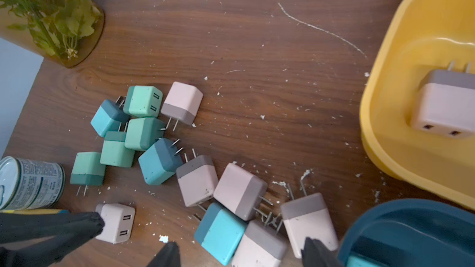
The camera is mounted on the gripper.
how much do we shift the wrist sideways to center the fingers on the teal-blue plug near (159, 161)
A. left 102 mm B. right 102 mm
A.

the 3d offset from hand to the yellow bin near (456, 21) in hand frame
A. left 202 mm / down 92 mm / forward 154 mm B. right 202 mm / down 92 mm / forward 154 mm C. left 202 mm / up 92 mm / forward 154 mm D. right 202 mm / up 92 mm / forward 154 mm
D.

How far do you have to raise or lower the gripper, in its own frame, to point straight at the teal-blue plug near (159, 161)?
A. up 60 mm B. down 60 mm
B.

